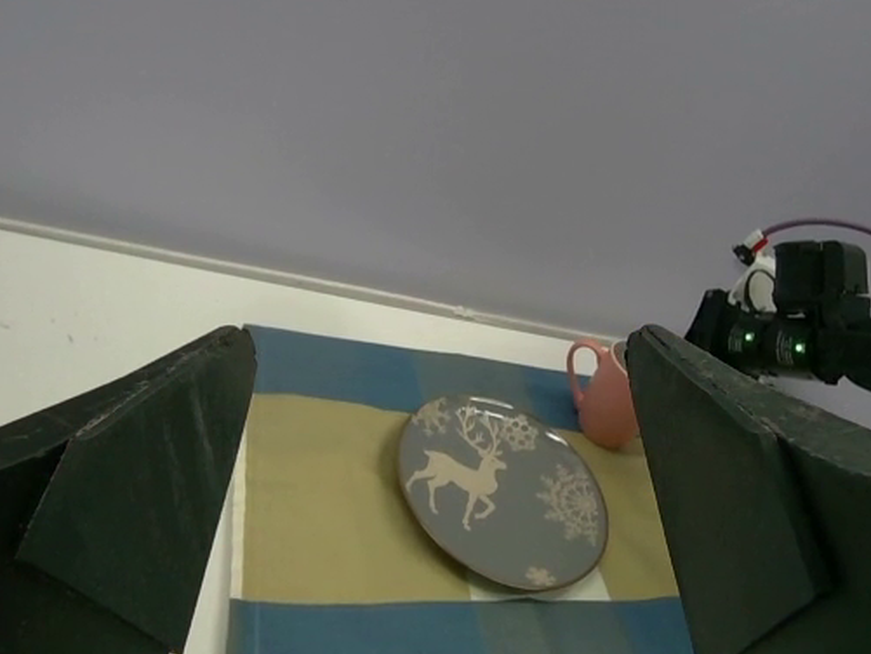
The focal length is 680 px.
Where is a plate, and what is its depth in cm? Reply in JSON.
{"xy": [503, 494], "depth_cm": 62.6}
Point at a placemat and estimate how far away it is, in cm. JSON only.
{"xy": [341, 581], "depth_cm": 50.1}
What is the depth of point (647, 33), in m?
0.707
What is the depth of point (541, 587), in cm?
55.2
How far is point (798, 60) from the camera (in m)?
0.759
